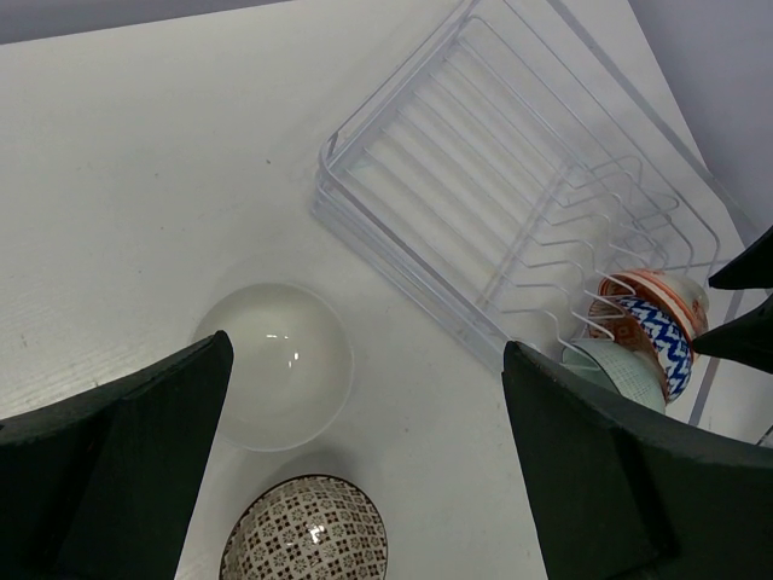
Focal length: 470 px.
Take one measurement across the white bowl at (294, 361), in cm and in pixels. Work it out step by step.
Physical size ≈ 11.7 cm
Edge pixels: (257, 286), (299, 445)
Size in the image = sqrt((299 - 257)^2 + (445 - 286)^2) = 164 px
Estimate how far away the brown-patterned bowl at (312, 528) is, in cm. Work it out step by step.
Physical size ≈ 10.5 cm
Edge pixels: (234, 527), (383, 527)
Size in the image = 383 - 234 = 149 px
Depth = focal length * physical size / size in the image = 470 * 10.5 / 149 = 33.1 cm
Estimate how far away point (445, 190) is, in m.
0.492
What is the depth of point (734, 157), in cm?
68.5
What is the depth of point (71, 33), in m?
0.379
